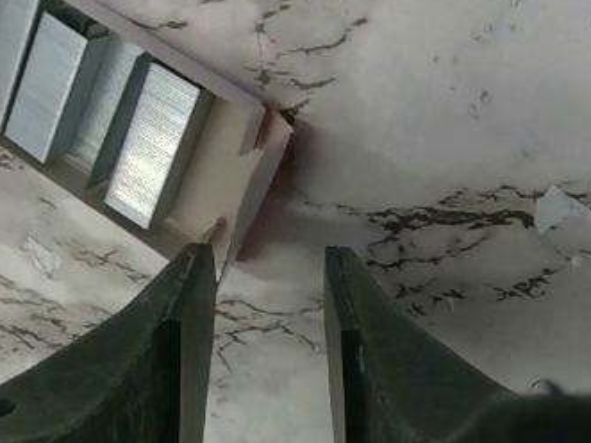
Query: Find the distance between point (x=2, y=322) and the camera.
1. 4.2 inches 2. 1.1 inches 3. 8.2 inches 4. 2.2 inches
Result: 3
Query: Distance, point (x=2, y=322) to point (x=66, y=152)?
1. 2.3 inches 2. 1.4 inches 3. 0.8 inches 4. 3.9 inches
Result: 1
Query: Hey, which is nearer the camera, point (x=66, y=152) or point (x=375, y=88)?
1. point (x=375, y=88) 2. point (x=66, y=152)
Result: 1
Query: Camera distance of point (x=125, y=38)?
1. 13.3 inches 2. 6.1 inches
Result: 2
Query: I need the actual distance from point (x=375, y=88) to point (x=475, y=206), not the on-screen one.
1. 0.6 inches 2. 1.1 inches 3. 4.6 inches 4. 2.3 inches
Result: 2
